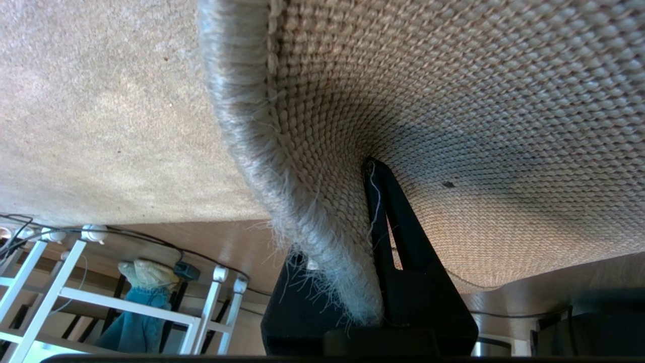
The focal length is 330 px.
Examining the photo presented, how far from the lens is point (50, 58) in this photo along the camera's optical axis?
0.250 meters

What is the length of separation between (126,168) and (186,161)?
0.358 ft

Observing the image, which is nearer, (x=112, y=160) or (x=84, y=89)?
(x=84, y=89)

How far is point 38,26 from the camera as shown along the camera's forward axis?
0.222 metres

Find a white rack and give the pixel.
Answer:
(52,295)

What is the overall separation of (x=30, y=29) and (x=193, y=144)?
0.150 m

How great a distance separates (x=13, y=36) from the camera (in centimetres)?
23.3

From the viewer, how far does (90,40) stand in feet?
0.743

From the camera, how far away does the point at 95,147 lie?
15.03 inches

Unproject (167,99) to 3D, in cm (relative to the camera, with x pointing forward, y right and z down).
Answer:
(27.6, -13.4, -7.6)

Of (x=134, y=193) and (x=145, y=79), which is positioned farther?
(x=134, y=193)

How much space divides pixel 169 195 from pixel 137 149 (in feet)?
0.461

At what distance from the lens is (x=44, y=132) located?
0.367m

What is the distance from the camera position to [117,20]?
208 mm

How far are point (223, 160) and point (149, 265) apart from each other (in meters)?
0.936

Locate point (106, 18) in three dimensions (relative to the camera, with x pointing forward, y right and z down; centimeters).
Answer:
(20.7, -14.1, -10.9)

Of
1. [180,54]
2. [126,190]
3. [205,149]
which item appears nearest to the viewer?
[180,54]

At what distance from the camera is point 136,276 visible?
1141mm
